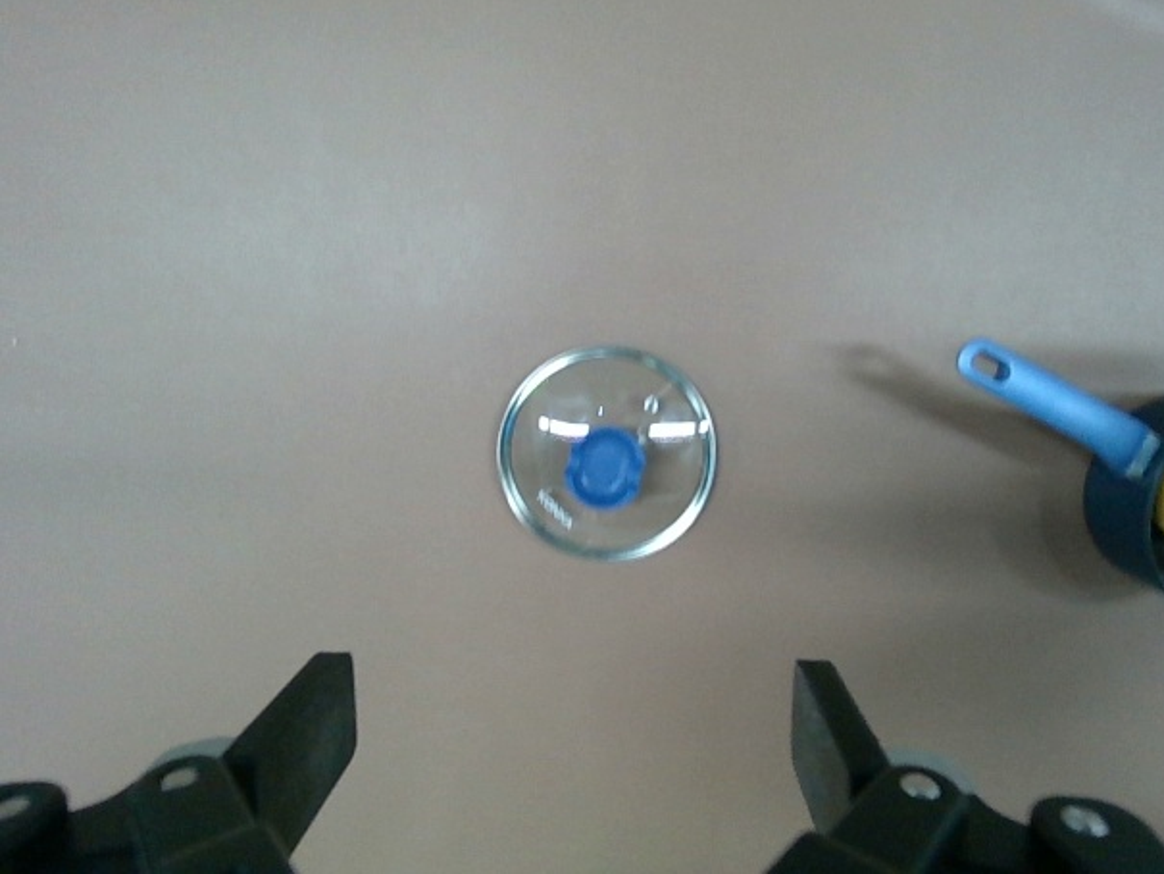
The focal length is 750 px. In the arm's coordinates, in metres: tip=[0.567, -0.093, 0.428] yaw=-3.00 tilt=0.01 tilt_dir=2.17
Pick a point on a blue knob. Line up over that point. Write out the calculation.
Blue knob: at (605, 468)
Where the gripper would land: (605, 454)
Gap right in the picture ≈ 0.000 m
Gap up in the picture ≈ -0.010 m
Picture right, in the arm's axes = (cos(yaw), sin(yaw)) = (cos(-3.00), sin(-3.00)) = (-0.990, -0.141)
Picture up, in the arm's axes = (-sin(yaw), cos(yaw)) = (0.141, -0.990)
Move = gap right * picture right + gap up * picture up = 0.000 * (-0.990, -0.141) + (-0.010) * (0.141, -0.990) = (-0.001, 0.010) m
Goal = tip + move = (0.567, -0.093) + (-0.001, 0.010) = (0.566, -0.083) m
Distance to move = sqrt((-0.001)^2 + 0.010^2) = 0.010 m
Lined up to begin with (within 0.02 m)? 0.010 < 0.02, so yes
